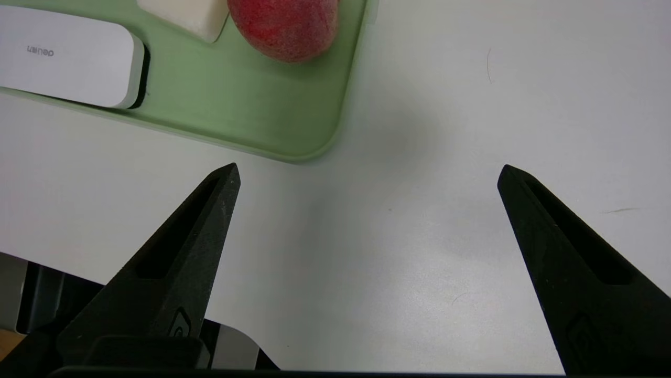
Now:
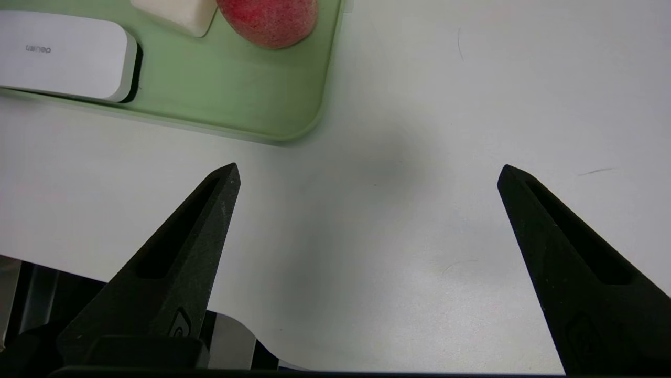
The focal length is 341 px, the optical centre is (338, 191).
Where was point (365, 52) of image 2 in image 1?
[386, 70]
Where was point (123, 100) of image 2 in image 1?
[130, 106]
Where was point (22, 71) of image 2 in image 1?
[24, 73]
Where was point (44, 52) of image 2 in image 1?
[46, 55]
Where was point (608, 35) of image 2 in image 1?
[650, 67]
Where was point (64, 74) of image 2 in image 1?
[67, 79]
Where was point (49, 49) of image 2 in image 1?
[52, 52]
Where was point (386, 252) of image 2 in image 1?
[396, 280]
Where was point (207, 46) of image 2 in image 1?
[218, 53]
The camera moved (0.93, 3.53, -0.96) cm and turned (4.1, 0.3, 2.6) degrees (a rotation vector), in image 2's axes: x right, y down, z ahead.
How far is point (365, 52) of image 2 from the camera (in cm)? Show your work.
Same point in image 1: (386, 70)
Lens distortion: small
Without the rotation = (386, 70) rotated by (-4.1, -0.3, -2.6) degrees = (378, 95)
Parallax in y = 95 − 52 = 43 px
Pixels from centre = 95 − 191 = -96 px
Depth = (focal length × move down − pixels from centre × move ahead) / parallax = (341 × 3.53 − (-96) × (-0.96)) / 43 = (1203.73 − 92.16) / 43 = 1111.57 / 43 = 25.9 cm
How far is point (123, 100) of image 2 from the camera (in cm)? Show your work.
Same point in image 1: (130, 106)
Lens distortion: small
Without the rotation = (130, 106) rotated by (-4.1, -0.3, -2.6) degrees = (127, 141)
Parallax in y = 141 − 100 = 41 px
Pixels from centre = 141 − 191 = -50 px
Depth = (focal length × move down − pixels from centre × move ahead) / parallax = (341 × 3.53 − (-50) × (-0.96)) / 41 = (1203.73 − 48) / 41 = 1155.73 / 41 = 28.2 cm
